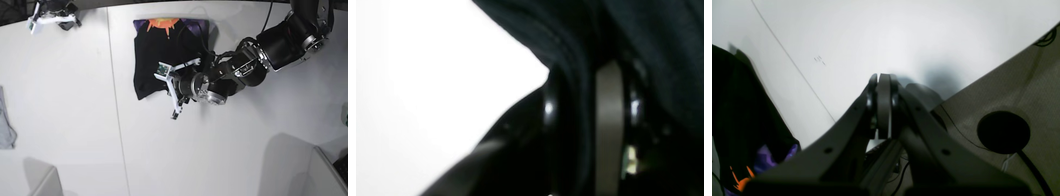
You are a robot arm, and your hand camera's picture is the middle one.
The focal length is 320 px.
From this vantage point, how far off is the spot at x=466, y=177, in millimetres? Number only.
70

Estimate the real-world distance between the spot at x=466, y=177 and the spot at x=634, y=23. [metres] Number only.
0.058

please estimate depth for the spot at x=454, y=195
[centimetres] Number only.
6.6

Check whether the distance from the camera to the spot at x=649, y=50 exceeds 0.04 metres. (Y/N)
Y

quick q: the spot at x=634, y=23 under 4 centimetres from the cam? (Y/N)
N

